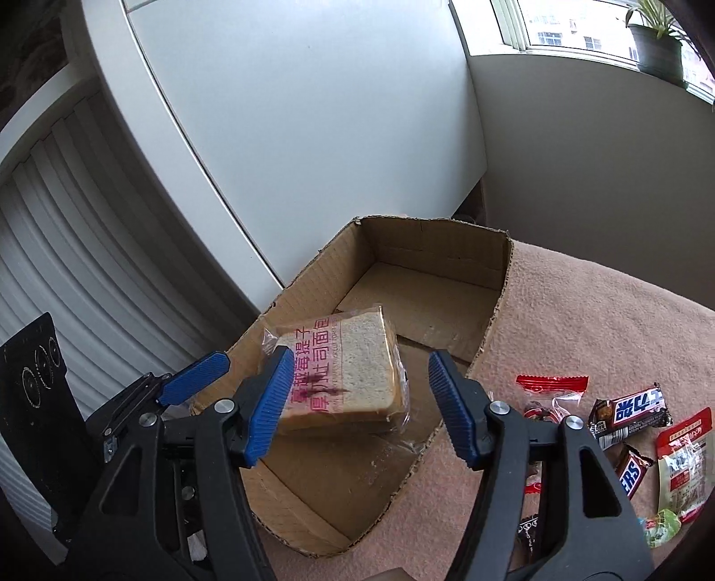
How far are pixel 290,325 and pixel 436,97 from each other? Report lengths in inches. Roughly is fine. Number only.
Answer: 18
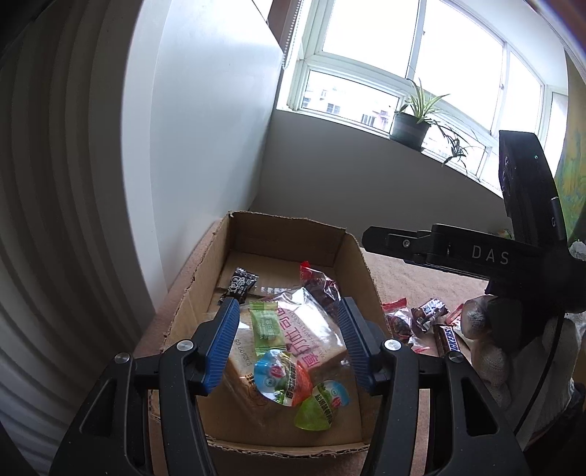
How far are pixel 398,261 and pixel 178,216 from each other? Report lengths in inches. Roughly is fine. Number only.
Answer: 14
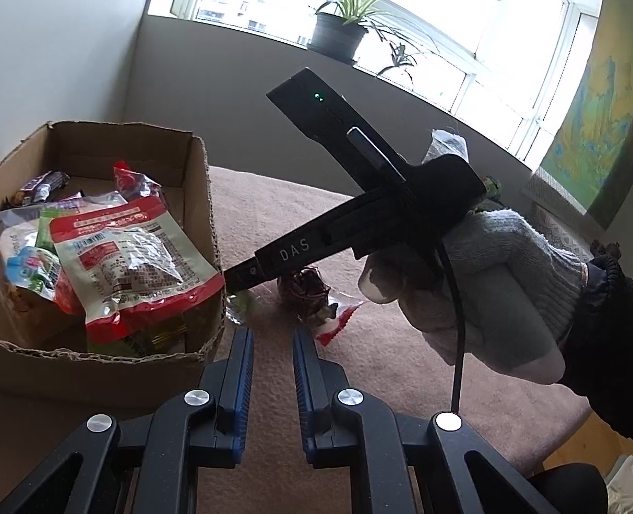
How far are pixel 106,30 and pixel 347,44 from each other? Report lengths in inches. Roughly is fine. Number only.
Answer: 23
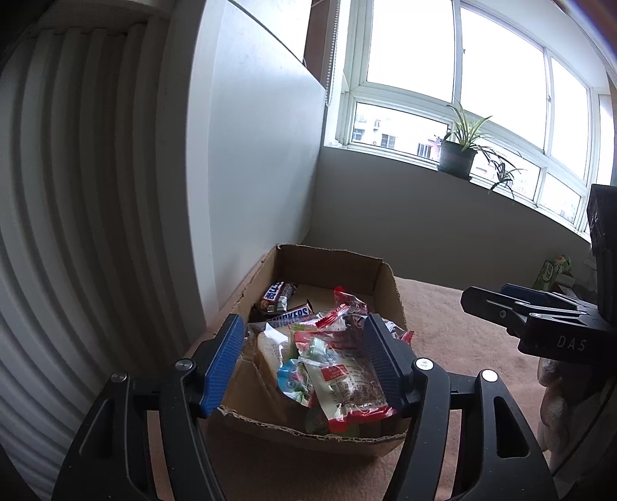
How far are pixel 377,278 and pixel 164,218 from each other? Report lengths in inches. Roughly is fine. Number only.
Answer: 11
